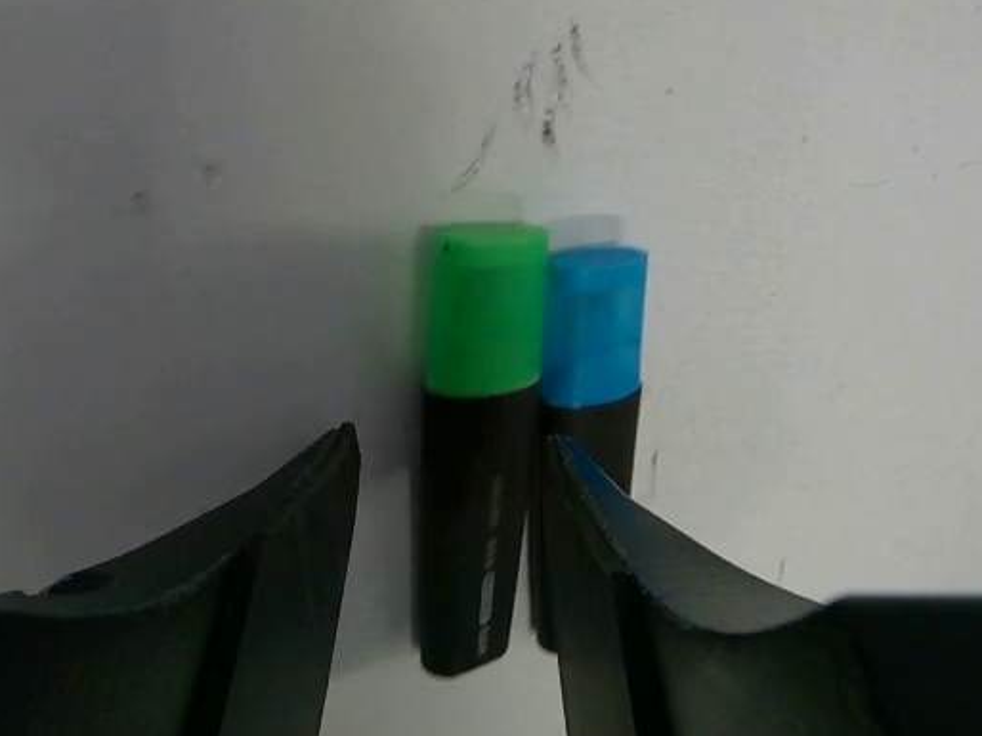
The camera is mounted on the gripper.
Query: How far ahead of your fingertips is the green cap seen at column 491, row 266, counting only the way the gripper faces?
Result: 2.5 cm.
